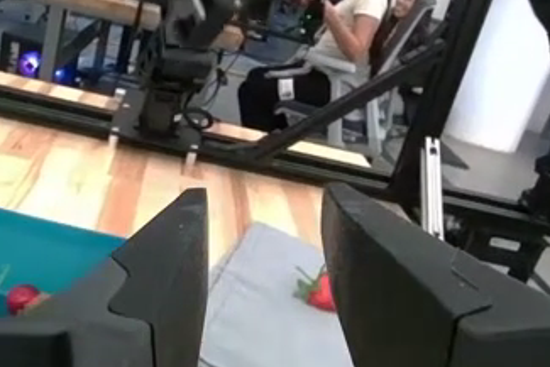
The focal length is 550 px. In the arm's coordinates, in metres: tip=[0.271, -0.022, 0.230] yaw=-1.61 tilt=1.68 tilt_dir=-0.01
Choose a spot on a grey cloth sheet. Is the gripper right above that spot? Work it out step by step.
Grey cloth sheet: at (276, 352)
Where the gripper would land: below the image
Offset right in the image ≈ 0.099 m
Offset up in the image ≈ 0.264 m
Image right, in the arm's axes = (cos(yaw), sin(yaw)) = (cos(-1.61), sin(-1.61)) = (-0.039, -0.999)
Image up, in the arm's axes = (-sin(yaw), cos(yaw)) = (0.999, -0.039)
Move = offset right × image right + offset up × image up = 0.099 × (-0.039, -0.999) + 0.264 × (0.999, -0.039) = (0.260, -0.109) m
New position = tip + move = (0.271, -0.022) + (0.260, -0.109) = (0.531, -0.131) m
Distance to move = √(0.260² + (-0.109)²) = 0.282 m
Lined up (within 0.02 m)? 0.282 ≥ 0.02, so no
